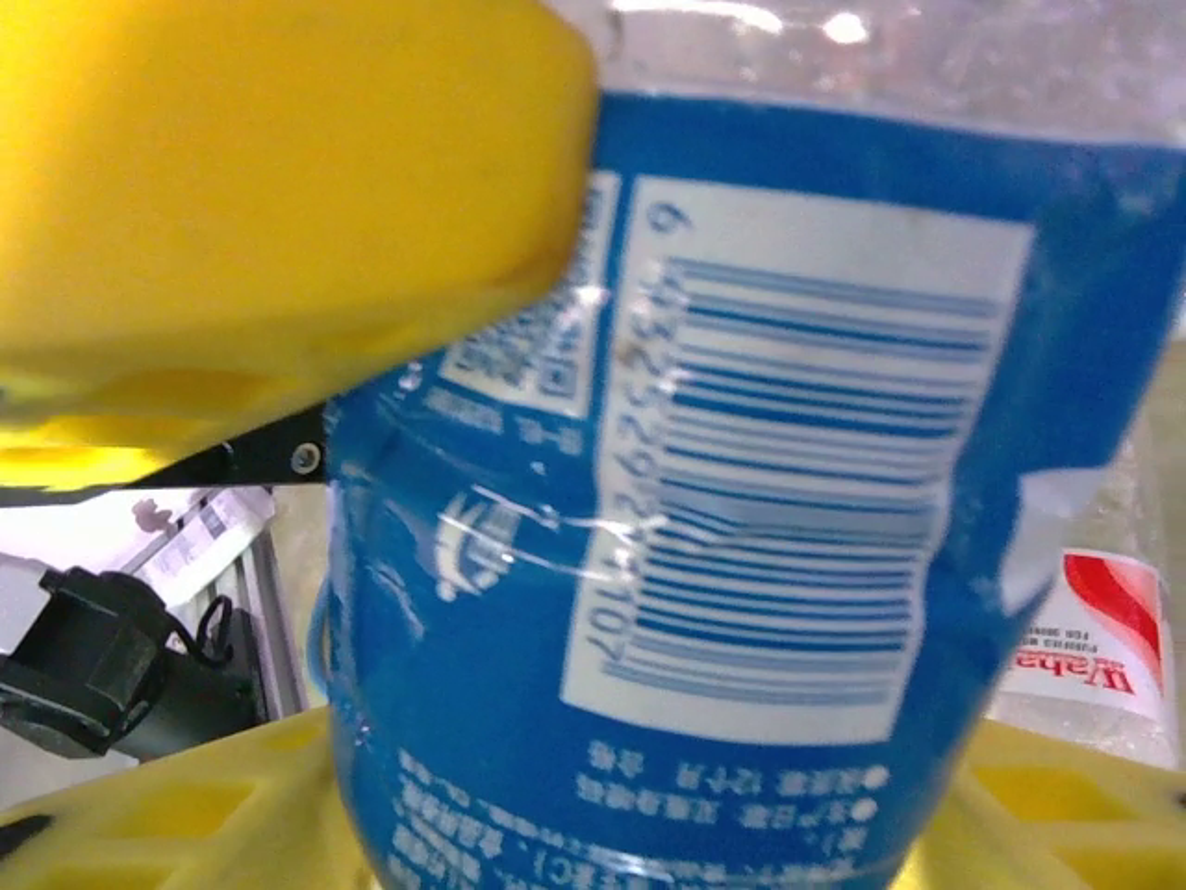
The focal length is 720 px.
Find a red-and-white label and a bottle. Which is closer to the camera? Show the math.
Red-and-white label: at (1094, 648), depth ≈ 20.1 cm
Bottle: at (693, 555), depth ≈ 5.1 cm
Comparison: 5.1 < 20.1
Closer: bottle
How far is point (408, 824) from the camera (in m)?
0.062
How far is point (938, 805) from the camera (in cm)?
6.2
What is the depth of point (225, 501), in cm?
63.2
